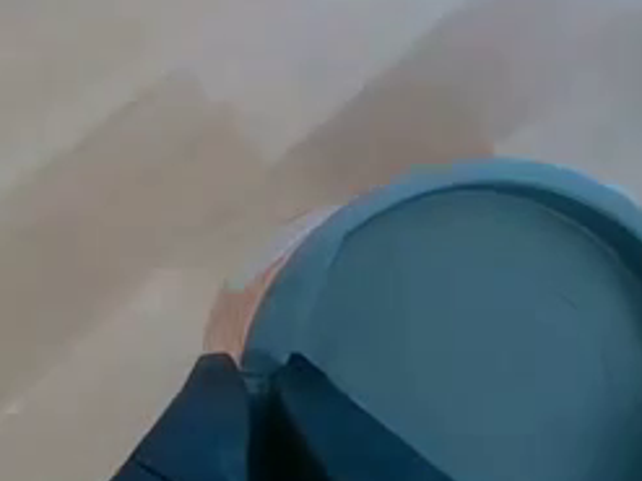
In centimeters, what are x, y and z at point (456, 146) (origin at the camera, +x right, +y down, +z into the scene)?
(4.7, -3.4, 31.7)

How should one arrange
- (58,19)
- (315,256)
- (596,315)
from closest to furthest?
(315,256), (596,315), (58,19)

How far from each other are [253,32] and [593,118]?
0.14 meters

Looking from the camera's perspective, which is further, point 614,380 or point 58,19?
point 58,19

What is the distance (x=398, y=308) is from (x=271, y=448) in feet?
0.14

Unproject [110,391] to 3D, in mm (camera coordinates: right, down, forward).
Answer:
(-66, 47, 255)

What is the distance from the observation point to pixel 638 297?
14.2 cm

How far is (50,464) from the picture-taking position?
244 mm

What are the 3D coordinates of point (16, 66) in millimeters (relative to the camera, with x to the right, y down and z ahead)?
(-100, -57, 264)

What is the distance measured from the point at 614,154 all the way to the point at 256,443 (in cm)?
28.3

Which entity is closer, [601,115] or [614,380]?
[614,380]

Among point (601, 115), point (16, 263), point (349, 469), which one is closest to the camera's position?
point (349, 469)

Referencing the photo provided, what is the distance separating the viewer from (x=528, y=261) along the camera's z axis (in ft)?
0.44

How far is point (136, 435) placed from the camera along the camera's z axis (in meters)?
0.26

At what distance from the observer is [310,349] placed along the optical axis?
0.12 metres

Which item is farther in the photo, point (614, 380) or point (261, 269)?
point (261, 269)

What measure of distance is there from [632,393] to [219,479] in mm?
90

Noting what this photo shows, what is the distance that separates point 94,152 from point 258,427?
0.645 feet

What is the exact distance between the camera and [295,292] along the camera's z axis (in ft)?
0.37

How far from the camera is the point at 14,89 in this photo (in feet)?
0.86

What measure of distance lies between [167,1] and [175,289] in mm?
101

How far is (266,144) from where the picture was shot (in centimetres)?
29.1

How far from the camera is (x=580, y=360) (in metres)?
0.14
